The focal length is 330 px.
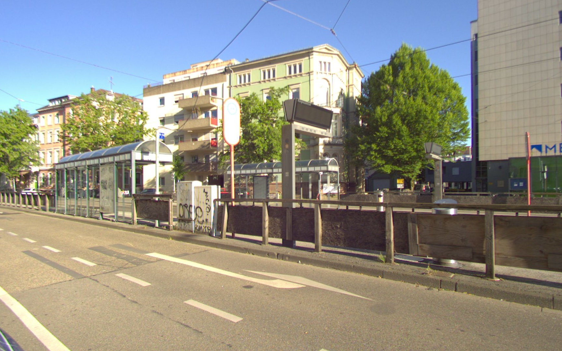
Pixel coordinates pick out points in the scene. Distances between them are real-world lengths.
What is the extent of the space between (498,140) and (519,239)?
34956 mm

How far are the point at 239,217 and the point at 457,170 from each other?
2682 inches

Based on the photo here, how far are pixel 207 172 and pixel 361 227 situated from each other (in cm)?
3553

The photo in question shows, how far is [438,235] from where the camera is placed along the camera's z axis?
5.18 m

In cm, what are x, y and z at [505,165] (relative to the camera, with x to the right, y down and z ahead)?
(2237, -98, 3371)

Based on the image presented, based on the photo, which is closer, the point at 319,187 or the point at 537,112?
the point at 319,187

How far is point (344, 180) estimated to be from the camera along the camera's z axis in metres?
39.4

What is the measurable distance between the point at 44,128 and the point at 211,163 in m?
40.1

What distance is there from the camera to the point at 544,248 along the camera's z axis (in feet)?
14.4

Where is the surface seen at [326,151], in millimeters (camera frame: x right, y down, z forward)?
(4791, -2513, 34812)

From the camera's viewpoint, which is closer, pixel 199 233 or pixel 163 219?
pixel 199 233

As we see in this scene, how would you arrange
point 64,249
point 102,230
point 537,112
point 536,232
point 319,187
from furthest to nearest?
point 537,112
point 319,187
point 102,230
point 64,249
point 536,232

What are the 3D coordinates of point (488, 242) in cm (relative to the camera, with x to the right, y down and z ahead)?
(293, 93, 475)

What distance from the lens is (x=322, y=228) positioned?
6445 mm

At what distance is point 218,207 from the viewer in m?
8.63

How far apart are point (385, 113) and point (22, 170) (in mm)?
57622

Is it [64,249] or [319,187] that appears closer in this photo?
[64,249]

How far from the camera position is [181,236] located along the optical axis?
8755 millimetres

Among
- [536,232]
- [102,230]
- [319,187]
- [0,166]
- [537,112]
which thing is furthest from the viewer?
[0,166]

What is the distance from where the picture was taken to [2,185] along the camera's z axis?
6449 centimetres

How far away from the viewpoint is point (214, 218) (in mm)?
8643

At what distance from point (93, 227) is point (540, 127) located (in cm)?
3766

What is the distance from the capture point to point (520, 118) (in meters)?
32.8
